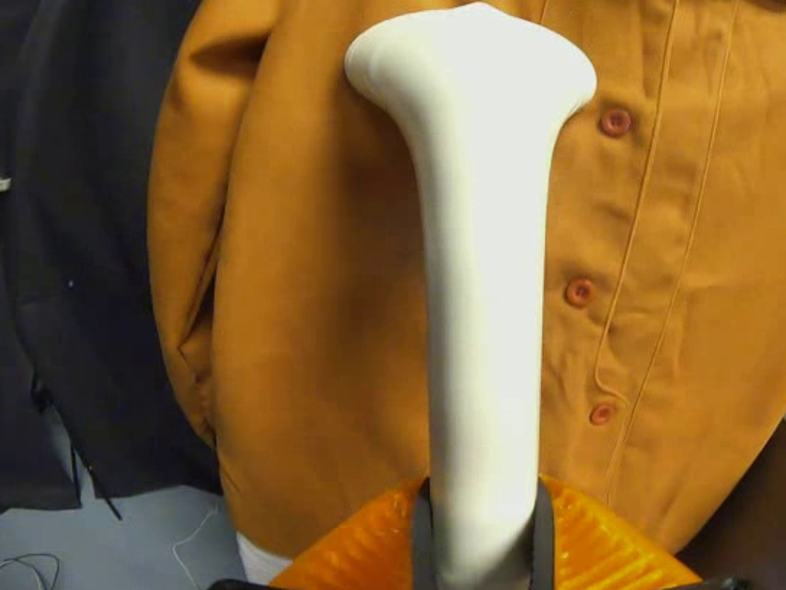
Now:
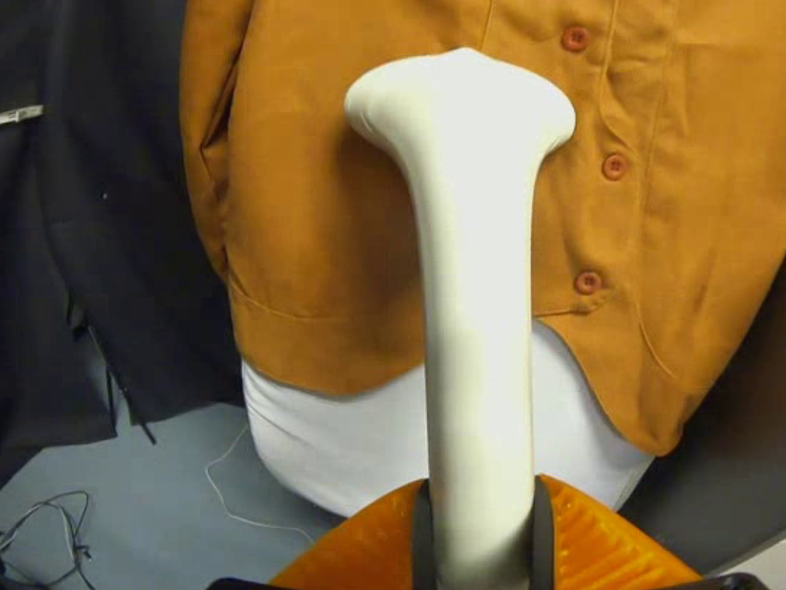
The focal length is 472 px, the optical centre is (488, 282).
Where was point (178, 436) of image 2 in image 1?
[143, 514]
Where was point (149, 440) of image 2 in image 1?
[114, 515]
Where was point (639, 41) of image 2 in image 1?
[644, 270]
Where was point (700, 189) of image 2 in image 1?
[682, 410]
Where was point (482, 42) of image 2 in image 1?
hidden
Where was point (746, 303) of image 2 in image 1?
[713, 492]
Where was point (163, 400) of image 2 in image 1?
[127, 479]
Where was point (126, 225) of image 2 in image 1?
[91, 314]
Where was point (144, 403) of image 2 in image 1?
[108, 479]
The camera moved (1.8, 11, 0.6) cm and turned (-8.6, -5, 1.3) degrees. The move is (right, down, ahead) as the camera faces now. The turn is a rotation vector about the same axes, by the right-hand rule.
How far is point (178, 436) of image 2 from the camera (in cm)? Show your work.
In image 1: (143, 514)
Lens distortion: too large to triangulate
Depth ≈ 113.2 cm
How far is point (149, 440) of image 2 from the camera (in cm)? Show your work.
In image 1: (114, 515)
Lens distortion: too large to triangulate
Depth ≈ 109.6 cm
